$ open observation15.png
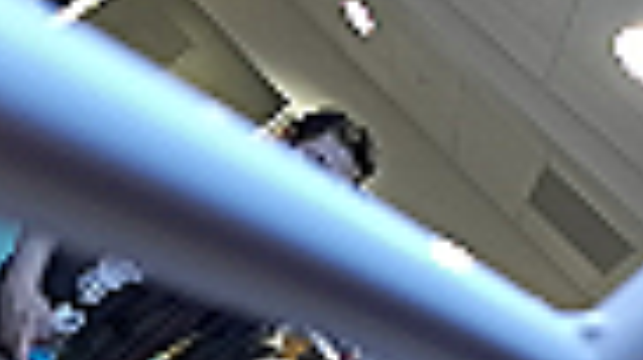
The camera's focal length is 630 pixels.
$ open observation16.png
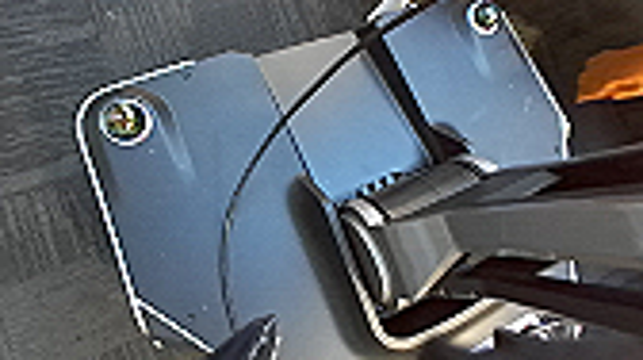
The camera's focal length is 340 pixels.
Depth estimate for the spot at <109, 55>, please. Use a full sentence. In this image, the depth of the spot at <109, 55> is roughly 631 millimetres.
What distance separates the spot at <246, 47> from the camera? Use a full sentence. The depth of the spot at <246, 47> is 707 millimetres.
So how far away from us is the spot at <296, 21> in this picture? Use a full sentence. From the lens, the spot at <296, 21> is about 731 millimetres away.
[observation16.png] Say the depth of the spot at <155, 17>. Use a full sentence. The spot at <155, 17> has a depth from the camera of 662 millimetres.
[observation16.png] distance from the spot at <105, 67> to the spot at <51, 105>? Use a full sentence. distance from the spot at <105, 67> to the spot at <51, 105> is roughly 113 millimetres
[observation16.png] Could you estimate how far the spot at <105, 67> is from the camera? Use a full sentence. Looking through the camera, the spot at <105, 67> is about 627 millimetres away.
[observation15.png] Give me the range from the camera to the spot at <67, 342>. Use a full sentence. From the look of it, the spot at <67, 342> is 1058 millimetres from the camera.
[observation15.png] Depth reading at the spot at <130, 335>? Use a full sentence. The spot at <130, 335> lies at roughly 1078 millimetres from the camera.
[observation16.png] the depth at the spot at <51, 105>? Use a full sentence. Seen from the camera, the spot at <51, 105> lies at a depth of 597 millimetres.
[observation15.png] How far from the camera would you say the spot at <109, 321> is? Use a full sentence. From the look of it, the spot at <109, 321> is 1067 millimetres from the camera.
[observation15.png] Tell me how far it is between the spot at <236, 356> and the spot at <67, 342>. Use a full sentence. The actual distance between the spot at <236, 356> and the spot at <67, 342> is close to 315 millimetres.
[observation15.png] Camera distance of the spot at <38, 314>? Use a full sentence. The picture puts the spot at <38, 314> at a depth of 1062 millimetres.
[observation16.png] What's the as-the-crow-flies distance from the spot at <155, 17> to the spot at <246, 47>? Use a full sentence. The Euclidean distance from the spot at <155, 17> to the spot at <246, 47> measures 180 millimetres.
